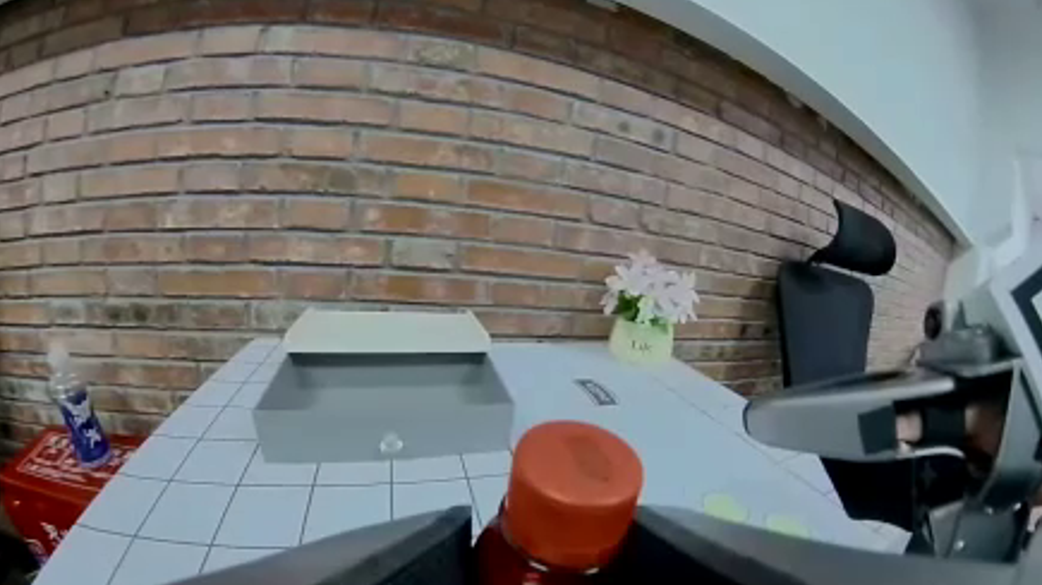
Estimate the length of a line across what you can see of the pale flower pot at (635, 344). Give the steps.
True span: about 12.4 cm
Opposite edges: (609, 336), (673, 349)
Span in the image = sqrt((673 - 609)^2 + (349 - 336)^2) = 65 px
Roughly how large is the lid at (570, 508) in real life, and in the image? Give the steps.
True span: about 3.4 cm
Opposite edges: (561, 567), (584, 425)
Span in the image = sqrt((584 - 561)^2 + (567 - 425)^2) = 144 px
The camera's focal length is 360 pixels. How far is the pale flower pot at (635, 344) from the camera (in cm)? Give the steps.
Distance = focal length * true span / span in the image = 360 * 12.4 / 65 = 68.7 cm
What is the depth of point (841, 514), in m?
0.289
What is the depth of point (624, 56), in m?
0.610
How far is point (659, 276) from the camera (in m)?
0.610
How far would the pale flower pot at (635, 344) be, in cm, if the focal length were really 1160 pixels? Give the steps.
Distance = focal length * true span / span in the image = 1160 * 12.4 / 65 = 221.3 cm
